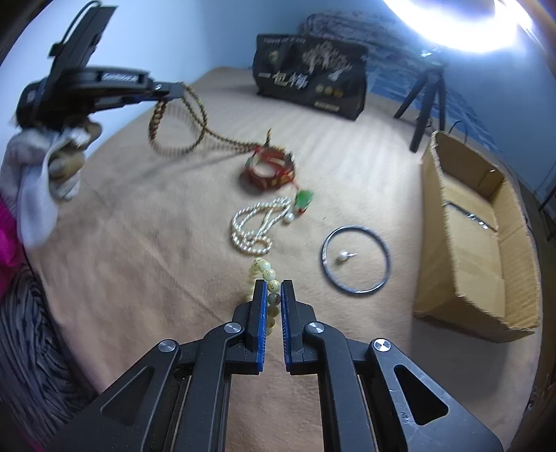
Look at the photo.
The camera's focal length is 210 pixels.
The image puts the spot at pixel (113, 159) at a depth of 306 mm.
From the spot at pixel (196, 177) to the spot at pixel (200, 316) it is 172 mm.
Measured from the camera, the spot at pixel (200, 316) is 165 mm away.
